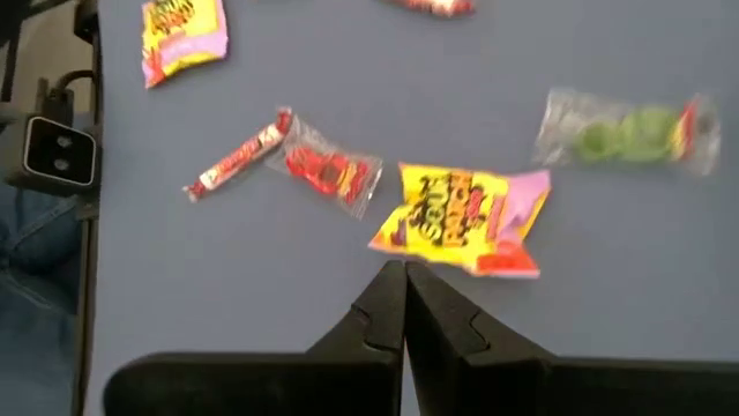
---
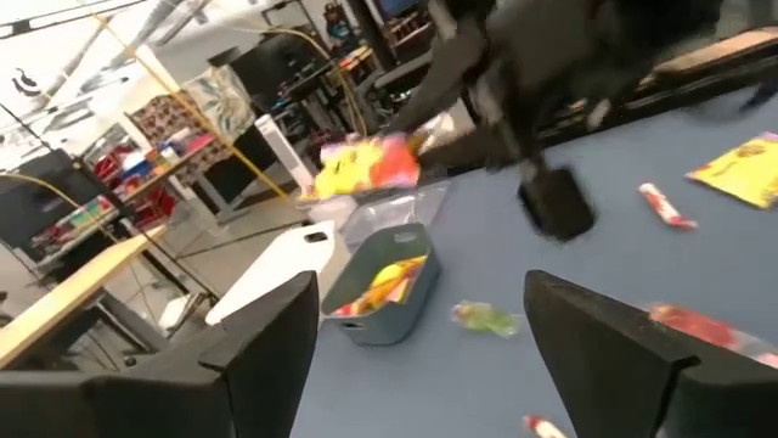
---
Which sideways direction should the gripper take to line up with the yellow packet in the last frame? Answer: Right.
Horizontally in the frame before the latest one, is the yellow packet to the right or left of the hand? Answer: Left.
